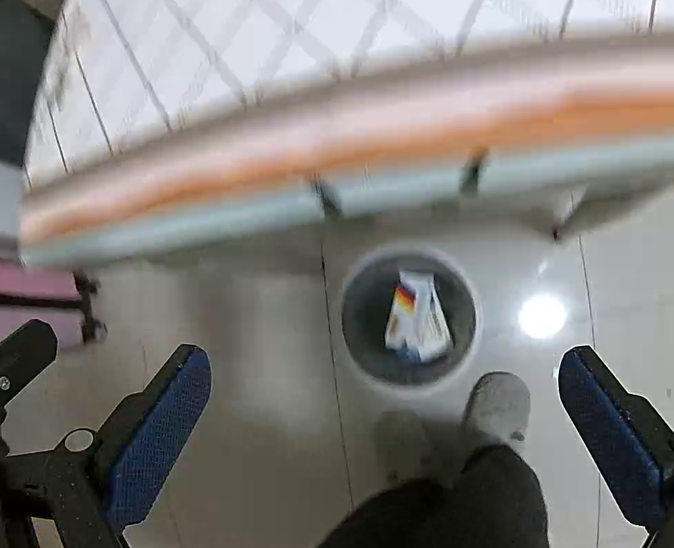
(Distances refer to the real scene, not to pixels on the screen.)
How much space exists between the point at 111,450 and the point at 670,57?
320 millimetres

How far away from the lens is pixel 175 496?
1102 millimetres

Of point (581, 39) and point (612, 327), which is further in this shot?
point (612, 327)

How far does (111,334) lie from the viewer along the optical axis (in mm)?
1203

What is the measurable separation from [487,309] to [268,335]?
1.703 feet

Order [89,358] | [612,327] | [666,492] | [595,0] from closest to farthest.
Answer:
[666,492]
[595,0]
[612,327]
[89,358]

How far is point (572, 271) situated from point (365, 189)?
770mm

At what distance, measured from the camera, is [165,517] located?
1.116 metres

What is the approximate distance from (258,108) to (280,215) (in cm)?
7.4

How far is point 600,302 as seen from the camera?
0.807m

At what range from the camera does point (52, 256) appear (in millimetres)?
334

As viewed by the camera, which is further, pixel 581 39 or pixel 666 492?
pixel 581 39

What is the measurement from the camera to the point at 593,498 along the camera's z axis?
0.772 m

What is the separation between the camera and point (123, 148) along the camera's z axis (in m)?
0.305

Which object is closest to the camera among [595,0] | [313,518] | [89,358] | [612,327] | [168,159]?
[595,0]

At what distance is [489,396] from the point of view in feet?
2.754

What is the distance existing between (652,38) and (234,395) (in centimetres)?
108.8

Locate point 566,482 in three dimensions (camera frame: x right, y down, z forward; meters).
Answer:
(0.508, 0.499, 0.797)

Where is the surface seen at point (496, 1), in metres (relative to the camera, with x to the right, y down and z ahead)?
(0.099, -0.172, 0.217)

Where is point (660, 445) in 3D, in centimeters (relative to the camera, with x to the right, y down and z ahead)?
(6.2, 3.7, 6.2)

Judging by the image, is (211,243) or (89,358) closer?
(211,243)

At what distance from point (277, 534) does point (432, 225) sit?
2.979 feet

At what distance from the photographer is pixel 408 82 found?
233mm
